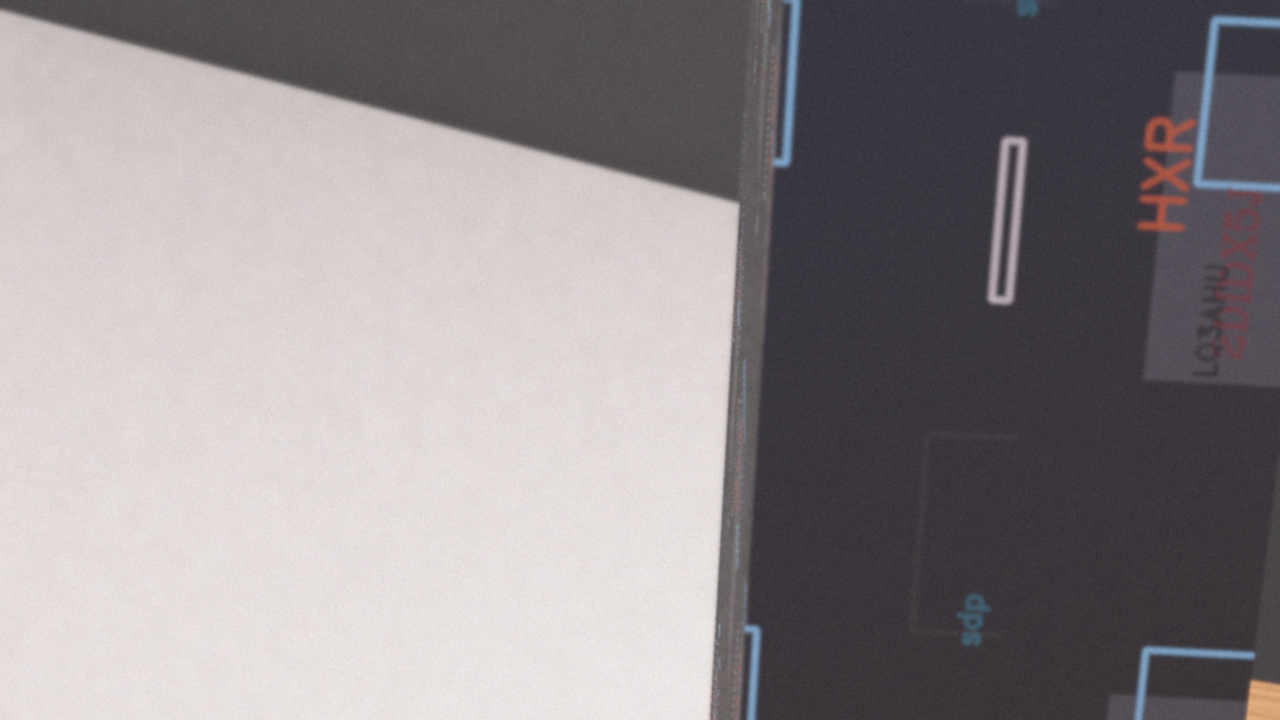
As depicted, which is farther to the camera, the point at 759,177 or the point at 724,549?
the point at 724,549

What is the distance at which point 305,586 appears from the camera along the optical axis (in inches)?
105.39

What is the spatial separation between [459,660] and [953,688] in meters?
2.230

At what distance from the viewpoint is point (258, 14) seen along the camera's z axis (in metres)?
3.997

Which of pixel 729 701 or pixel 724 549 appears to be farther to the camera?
pixel 724 549

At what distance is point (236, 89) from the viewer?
397.6 cm

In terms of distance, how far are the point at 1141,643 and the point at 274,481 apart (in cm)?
255.5

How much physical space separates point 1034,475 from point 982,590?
0.014m

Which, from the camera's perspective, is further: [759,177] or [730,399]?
[730,399]

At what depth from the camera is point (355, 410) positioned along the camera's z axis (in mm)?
3035

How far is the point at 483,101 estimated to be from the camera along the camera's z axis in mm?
3826

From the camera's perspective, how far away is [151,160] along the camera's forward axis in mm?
3703

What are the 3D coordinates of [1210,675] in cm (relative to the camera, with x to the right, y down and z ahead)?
(6.0, 3.3, 34.8)

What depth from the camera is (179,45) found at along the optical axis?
160.99 inches

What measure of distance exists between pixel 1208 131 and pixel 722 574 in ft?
0.630

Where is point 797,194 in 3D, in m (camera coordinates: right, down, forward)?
(0.016, -0.016, 0.330)

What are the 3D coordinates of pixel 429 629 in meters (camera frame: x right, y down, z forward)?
(-0.166, 0.213, 2.613)

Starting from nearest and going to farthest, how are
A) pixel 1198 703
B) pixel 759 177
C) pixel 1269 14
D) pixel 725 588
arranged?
pixel 1269 14 < pixel 1198 703 < pixel 759 177 < pixel 725 588

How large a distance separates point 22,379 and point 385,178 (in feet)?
2.329

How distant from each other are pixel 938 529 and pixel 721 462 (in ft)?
8.586

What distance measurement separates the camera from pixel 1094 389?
1.104 ft

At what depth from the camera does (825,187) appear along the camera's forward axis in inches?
12.98

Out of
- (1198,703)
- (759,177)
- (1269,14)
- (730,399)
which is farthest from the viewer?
(730,399)
